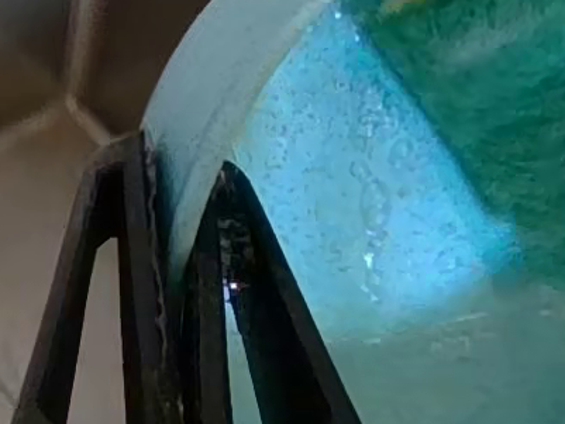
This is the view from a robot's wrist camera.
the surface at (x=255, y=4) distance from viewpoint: 12 centimetres
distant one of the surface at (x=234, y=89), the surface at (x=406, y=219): the surface at (x=406, y=219)
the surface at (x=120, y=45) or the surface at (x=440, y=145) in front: the surface at (x=440, y=145)
